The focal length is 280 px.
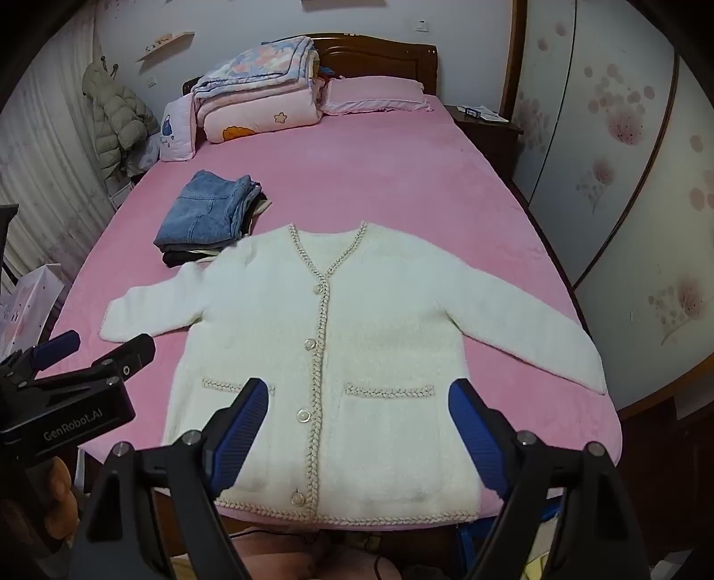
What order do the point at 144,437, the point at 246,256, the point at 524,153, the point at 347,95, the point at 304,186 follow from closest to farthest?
the point at 144,437 → the point at 246,256 → the point at 304,186 → the point at 347,95 → the point at 524,153

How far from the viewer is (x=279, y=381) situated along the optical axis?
439 mm

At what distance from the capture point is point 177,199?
2.157 ft

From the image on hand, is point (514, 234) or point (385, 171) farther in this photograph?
point (385, 171)

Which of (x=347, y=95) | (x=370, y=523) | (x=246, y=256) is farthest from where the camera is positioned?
(x=347, y=95)

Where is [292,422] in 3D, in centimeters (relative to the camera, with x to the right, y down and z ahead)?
(-10.4, 18.4, 39.4)

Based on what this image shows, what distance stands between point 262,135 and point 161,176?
1.945 ft

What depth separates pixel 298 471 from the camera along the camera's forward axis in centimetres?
34.6

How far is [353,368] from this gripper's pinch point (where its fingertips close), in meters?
0.330

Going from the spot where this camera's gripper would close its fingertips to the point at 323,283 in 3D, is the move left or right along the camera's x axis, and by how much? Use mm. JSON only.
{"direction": "left", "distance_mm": 72}

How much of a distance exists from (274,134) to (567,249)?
67.48 inches

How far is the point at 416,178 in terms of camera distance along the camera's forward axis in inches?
31.59

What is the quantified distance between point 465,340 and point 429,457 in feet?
0.745

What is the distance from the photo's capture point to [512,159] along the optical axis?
1.532 metres

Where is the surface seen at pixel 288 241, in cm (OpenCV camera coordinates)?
(-17.0, -16.0, 63.6)

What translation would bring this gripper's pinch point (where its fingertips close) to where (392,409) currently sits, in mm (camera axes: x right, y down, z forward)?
(53, 125, 273)

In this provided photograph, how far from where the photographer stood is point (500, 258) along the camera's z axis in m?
0.589

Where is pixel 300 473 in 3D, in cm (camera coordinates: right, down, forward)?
(-8.5, 24.9, 34.5)

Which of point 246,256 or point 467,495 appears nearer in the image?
point 467,495

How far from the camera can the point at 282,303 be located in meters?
0.539

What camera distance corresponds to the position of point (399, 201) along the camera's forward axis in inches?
28.67

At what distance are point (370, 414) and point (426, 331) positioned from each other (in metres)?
0.184

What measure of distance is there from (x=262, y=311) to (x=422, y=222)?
0.451 metres

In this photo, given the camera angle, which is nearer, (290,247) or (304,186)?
(290,247)

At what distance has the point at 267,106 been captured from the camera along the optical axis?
1035 millimetres

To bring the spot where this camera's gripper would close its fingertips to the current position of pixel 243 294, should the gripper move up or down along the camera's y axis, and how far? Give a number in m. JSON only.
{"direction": "up", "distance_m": 0.062}

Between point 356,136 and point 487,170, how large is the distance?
0.584 meters
